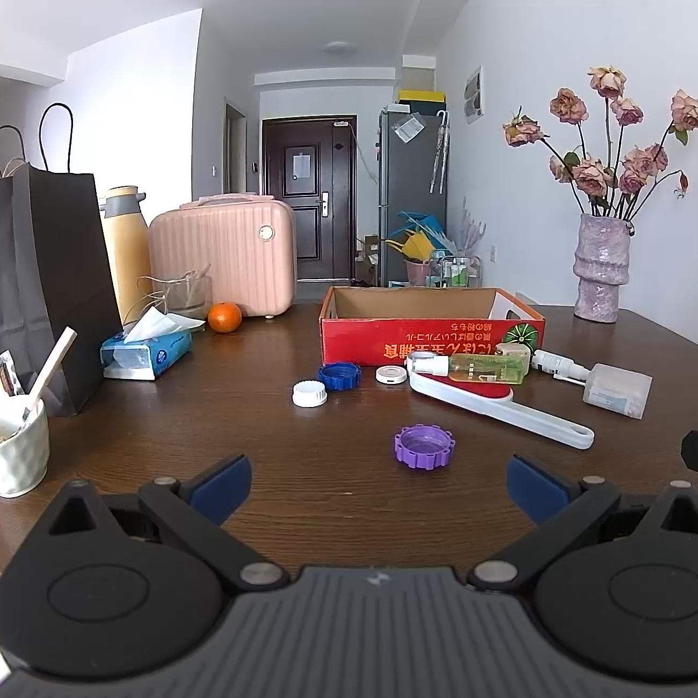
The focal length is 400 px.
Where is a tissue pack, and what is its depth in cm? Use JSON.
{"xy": [146, 352], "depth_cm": 50.2}
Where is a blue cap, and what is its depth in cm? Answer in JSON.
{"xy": [340, 376], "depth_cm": 51.2}
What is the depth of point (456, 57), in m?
2.475
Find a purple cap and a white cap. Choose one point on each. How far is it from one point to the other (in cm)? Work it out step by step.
Purple cap: pixel (424, 446), depth ≈ 37.3 cm
White cap: pixel (309, 394), depth ≈ 46.5 cm
Gap across the image ≈ 13.1 cm
Depth gap = 46.5 - 37.3 = 9.2 cm
Straight-line distance = sqrt(gap across the image^2 + depth gap^2) = sqrt(13.1^2 + 9.2^2) = 16.0 cm
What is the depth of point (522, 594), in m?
0.057
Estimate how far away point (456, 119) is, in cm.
268.2
